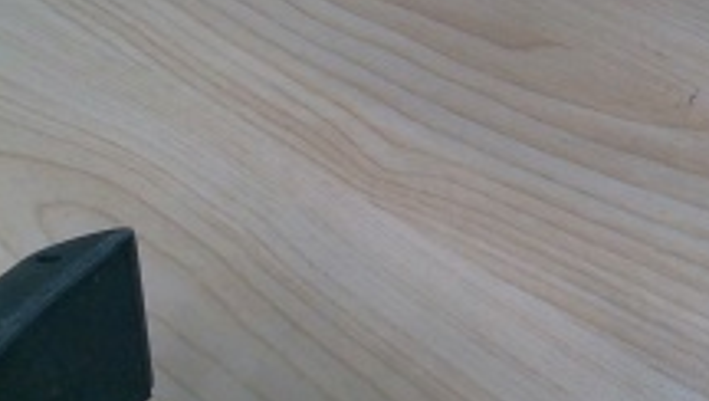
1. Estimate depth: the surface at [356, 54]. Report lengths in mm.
265 mm
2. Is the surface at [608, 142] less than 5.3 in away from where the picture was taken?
Nope
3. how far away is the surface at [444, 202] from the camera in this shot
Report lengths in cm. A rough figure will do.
22 cm
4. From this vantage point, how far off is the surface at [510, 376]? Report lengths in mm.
181 mm
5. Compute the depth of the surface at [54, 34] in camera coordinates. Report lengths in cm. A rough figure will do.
26 cm
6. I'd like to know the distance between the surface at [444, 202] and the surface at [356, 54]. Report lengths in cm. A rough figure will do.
8 cm
